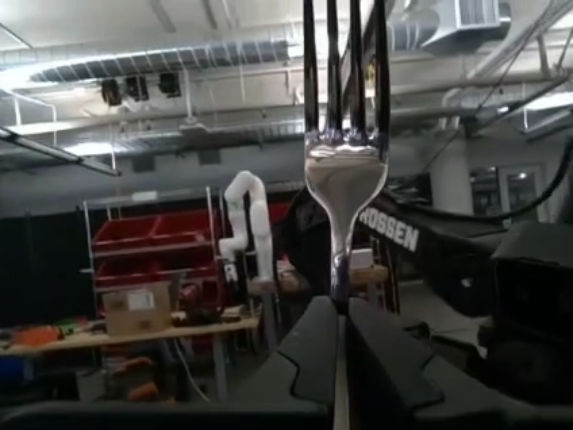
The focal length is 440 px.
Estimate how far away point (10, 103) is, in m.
4.30
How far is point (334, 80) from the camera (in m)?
0.11
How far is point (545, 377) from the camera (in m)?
0.21
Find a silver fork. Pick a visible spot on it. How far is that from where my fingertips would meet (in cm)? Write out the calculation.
Where the fingertips would meet: at (347, 323), depth ≈ 11.0 cm
Silver fork: at (345, 150), depth ≈ 10.8 cm
Ahead = object depth - fingertip depth = 10.8 - 11.0 = -0.2 cm
Right of the fingertips ≈ -0.1 cm
Down from the fingertips ≈ -4.3 cm
Straight-line distance = √(ahead² + right² + down²) = √((-0.2)² + (-0.1)² + (-4.3)²) = 4.3 cm
